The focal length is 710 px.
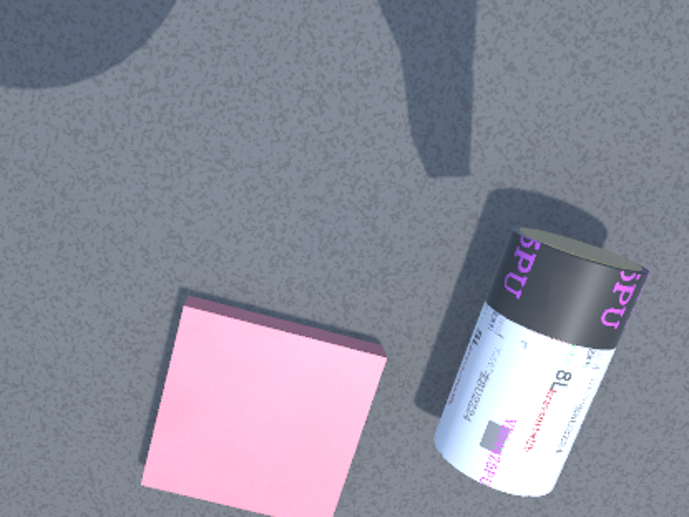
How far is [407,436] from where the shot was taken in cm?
20.9

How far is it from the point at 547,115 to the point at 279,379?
0.10m

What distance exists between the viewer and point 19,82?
175 millimetres

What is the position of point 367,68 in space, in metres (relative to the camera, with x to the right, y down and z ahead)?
(0.006, -0.047, 0.182)

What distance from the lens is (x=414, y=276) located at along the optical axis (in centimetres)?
19.7

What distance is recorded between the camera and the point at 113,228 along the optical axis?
0.612 ft

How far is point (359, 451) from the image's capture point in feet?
0.69

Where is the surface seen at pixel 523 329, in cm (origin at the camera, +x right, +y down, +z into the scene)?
(4.2, 1.7, 17.2)

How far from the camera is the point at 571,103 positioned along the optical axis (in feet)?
0.62

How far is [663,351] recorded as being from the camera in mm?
208

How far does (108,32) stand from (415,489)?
0.503 ft

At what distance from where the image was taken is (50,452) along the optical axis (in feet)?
0.66
